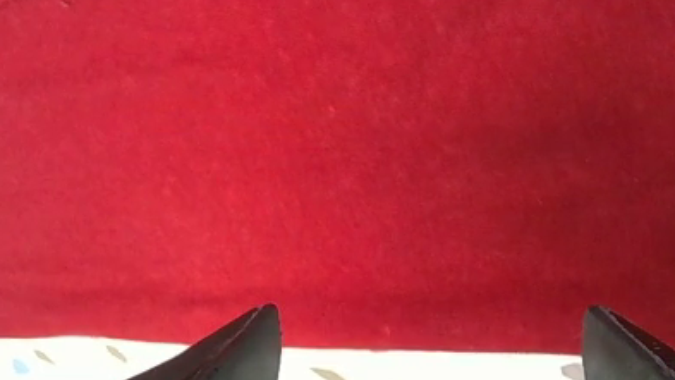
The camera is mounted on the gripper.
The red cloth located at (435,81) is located 0.061 meters from the end effector's fingertips.
